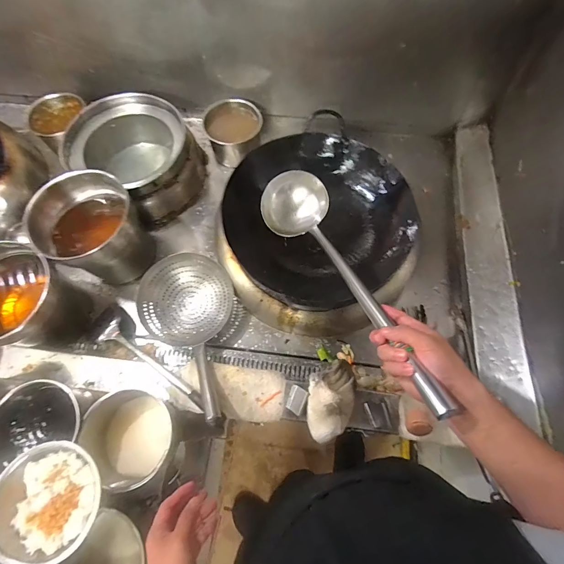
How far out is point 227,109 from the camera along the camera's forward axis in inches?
38.71

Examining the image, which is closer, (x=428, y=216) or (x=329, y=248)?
(x=329, y=248)

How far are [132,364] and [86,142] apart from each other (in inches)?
24.90

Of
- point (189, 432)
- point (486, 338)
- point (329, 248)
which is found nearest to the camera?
point (329, 248)

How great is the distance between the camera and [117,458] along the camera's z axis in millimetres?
689

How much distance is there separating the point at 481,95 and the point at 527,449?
103.9 cm

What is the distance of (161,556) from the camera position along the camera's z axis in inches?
17.39

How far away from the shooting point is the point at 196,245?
1006 millimetres

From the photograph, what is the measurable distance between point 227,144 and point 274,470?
1.25m

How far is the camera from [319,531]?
34.8 centimetres

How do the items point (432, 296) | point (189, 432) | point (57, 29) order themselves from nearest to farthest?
point (432, 296), point (57, 29), point (189, 432)

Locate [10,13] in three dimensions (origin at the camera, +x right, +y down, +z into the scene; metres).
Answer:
(-0.776, -0.767, 0.969)

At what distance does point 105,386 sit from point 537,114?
4.129 feet

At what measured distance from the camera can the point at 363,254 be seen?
79.0 centimetres

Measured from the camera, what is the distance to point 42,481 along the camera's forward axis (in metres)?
0.58

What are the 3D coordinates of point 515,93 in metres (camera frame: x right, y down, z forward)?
(0.634, -0.512, 0.921)

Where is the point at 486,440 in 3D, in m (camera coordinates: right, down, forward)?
(0.237, 0.184, 0.393)

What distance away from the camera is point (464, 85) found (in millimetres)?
1047

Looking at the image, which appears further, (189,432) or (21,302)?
(189,432)

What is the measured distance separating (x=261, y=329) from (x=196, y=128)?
0.71 m

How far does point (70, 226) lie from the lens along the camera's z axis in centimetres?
83.1

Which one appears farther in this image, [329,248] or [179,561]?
[329,248]

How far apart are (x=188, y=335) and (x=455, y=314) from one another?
0.69 meters
